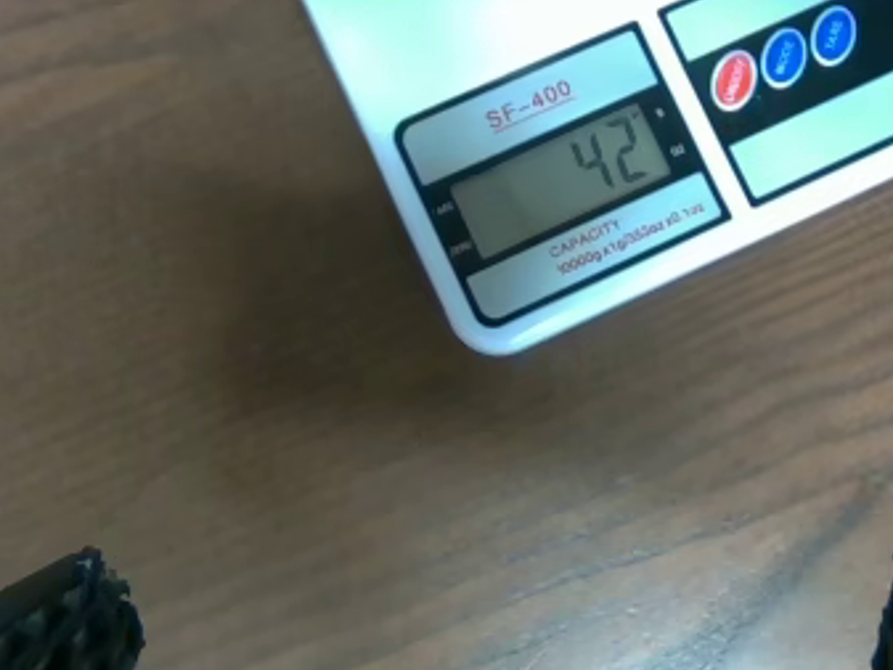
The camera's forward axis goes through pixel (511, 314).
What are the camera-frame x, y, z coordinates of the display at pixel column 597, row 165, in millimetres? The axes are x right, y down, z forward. (21, -36, 212)
